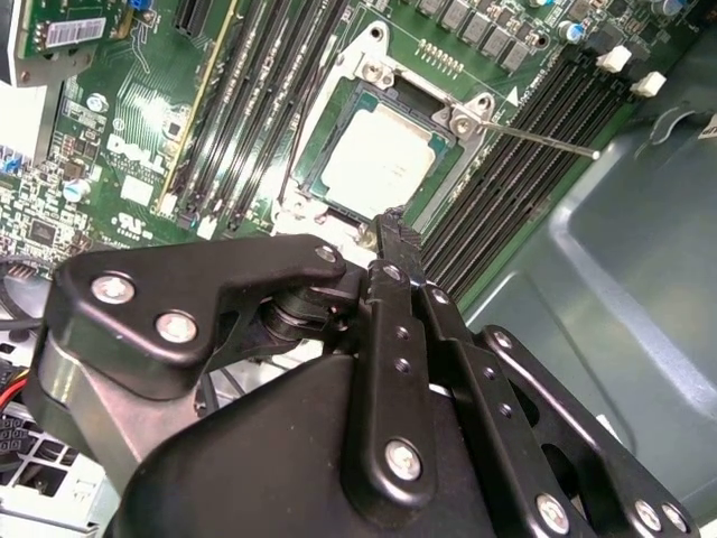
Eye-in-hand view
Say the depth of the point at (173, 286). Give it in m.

about 0.079 m

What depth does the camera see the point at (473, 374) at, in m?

about 0.094 m

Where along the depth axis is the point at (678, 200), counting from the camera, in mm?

about 169 mm

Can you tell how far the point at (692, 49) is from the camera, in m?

about 0.187 m

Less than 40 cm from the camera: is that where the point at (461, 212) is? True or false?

true

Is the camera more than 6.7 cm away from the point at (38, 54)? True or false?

true

